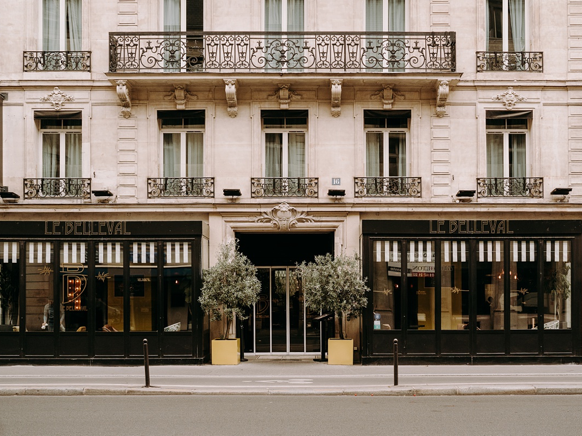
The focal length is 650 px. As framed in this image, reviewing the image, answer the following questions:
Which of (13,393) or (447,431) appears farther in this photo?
(13,393)

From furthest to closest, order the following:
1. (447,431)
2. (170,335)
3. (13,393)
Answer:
(170,335) > (13,393) > (447,431)

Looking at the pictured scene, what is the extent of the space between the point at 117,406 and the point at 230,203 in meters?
6.87

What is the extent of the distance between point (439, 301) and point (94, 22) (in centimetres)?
1142

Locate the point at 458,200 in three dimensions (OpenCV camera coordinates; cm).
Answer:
(430, -44, 1676)

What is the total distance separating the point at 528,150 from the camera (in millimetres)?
17265

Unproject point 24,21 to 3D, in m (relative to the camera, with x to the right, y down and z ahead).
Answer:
(-6.97, -5.14, 16.96)

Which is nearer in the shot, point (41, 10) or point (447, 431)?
point (447, 431)

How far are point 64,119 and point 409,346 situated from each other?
10695 millimetres

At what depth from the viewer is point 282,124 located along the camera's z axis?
17327mm

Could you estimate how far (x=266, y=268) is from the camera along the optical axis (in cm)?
1857

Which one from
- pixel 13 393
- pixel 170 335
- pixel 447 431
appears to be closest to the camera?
pixel 447 431

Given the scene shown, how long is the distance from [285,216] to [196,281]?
9.15 feet

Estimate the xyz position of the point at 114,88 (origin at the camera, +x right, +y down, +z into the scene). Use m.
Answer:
(-4.58, -3.37, 16.85)

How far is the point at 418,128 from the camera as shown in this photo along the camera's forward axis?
1703cm

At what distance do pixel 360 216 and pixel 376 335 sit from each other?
3075 mm

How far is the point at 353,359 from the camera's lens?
16563mm

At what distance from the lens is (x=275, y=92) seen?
55.7 feet

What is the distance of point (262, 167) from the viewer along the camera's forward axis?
56.3ft

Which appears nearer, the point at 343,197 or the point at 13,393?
the point at 13,393

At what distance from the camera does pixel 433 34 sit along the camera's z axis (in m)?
16.5

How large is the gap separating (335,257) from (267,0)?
281 inches

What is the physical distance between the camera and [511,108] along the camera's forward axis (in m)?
16.9
